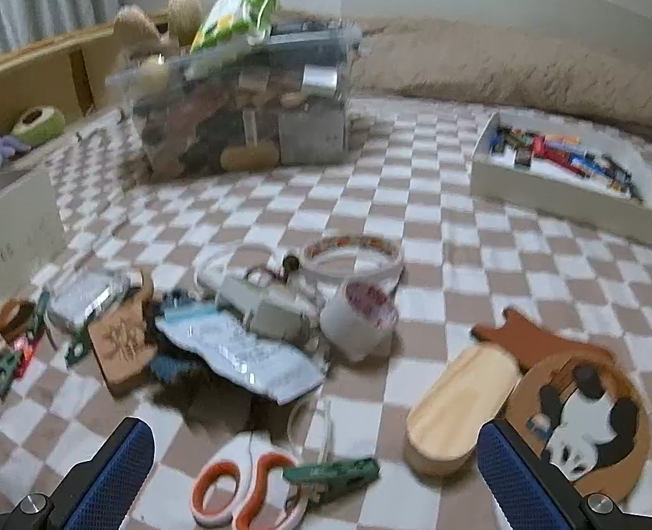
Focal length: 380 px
1. How far from the camera would you say the tape roll at (359, 316) is? Tell me briefly.
Somewhere near 22.7 centimeters.
2. Please tell me the depth of the spot at pixel (51, 211) as seen from the camera. Tell me briefly.
Approximately 39.1 centimeters.
3. Estimate depth: the spot at pixel (633, 397). Tell me briefly.
About 16.1 centimeters.
4. Could you work out the distance between the spot at pixel (493, 385) and the panda coaster at (585, 422)? Tell me briefly.
Best guess: 6.0 centimeters.
5. what is distance of the panda coaster at (585, 422) to the camera
Tell me briefly.
I'd estimate 16.3 centimeters.
